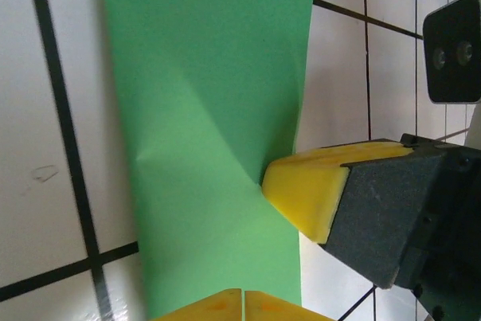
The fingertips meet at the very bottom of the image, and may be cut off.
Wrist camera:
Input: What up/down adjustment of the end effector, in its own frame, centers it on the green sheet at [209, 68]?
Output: up: 6.0 cm
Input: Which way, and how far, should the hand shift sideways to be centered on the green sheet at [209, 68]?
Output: left: 1.3 cm
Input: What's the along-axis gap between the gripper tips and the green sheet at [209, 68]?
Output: approx. 6.5 cm
